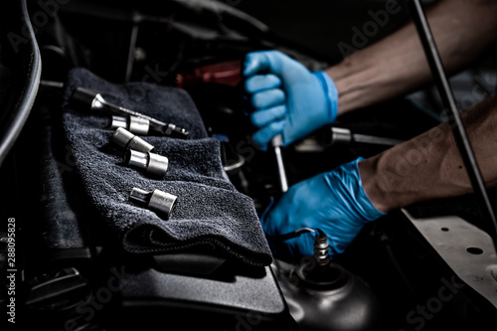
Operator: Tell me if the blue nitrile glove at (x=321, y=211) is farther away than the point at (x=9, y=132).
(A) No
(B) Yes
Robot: B
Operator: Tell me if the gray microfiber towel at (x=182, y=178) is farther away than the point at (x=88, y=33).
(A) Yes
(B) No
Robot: B
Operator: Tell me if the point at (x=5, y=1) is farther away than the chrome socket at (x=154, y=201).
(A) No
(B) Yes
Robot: B
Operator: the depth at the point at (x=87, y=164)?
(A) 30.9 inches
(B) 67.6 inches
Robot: A
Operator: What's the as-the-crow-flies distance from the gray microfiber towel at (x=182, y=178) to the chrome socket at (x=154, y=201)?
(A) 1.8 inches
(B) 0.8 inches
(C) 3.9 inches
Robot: C
